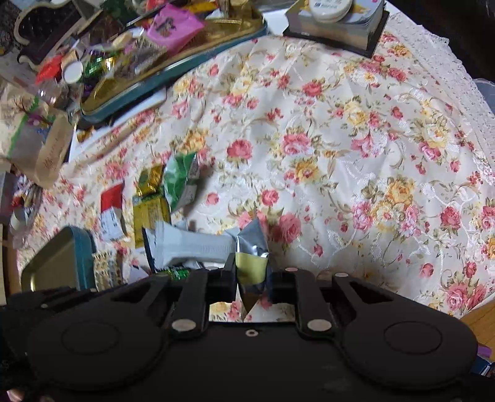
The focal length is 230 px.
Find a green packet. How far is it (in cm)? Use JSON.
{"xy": [181, 173], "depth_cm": 21.4}
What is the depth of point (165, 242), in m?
0.18
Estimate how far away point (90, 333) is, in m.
0.04
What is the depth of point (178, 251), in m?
0.18
